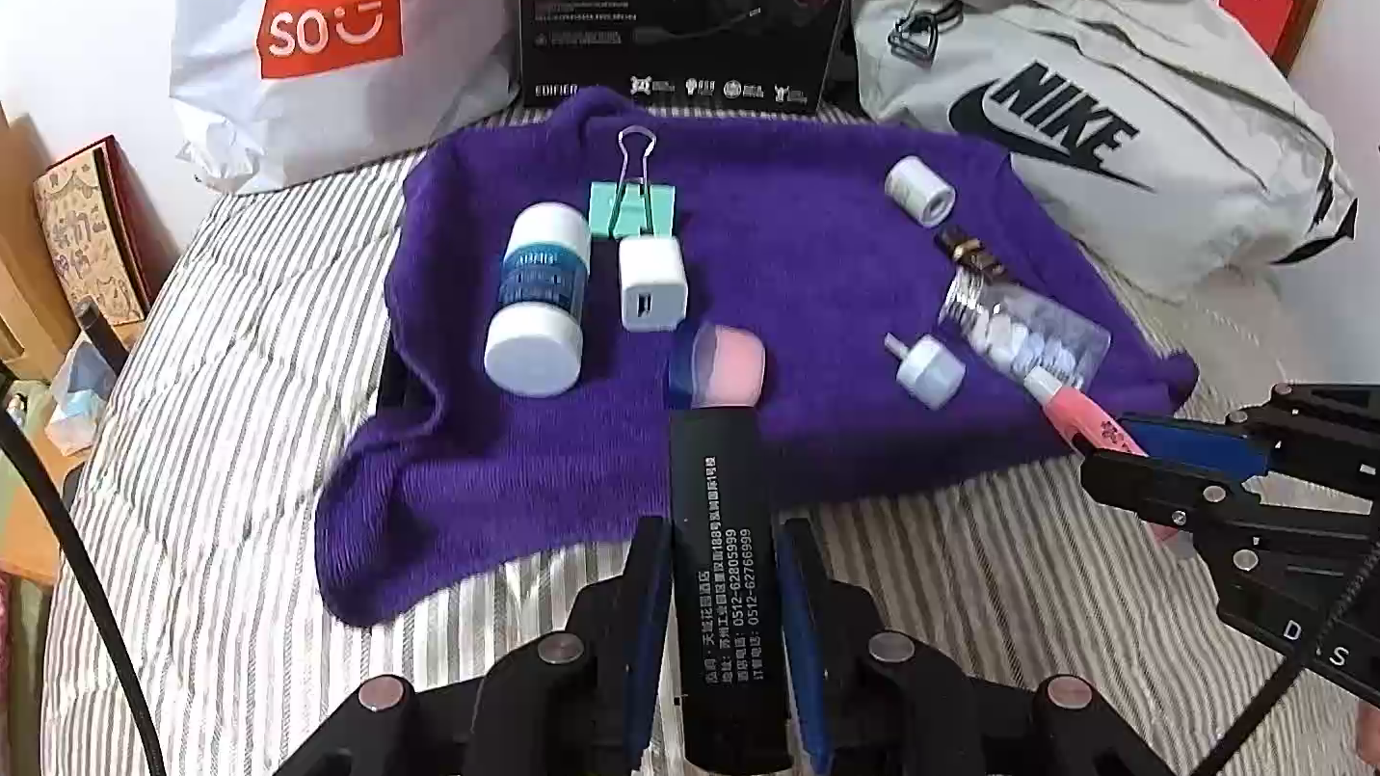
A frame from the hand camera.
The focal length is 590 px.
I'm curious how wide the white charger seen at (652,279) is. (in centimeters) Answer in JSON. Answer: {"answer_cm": 2.6}
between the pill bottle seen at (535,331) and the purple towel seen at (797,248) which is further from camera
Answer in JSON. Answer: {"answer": "purple towel"}
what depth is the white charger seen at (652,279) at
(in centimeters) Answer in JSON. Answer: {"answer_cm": 22.7}
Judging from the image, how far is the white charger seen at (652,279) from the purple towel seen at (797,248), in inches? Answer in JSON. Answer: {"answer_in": 3.7}
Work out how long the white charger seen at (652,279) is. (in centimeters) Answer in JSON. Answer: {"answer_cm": 4.0}
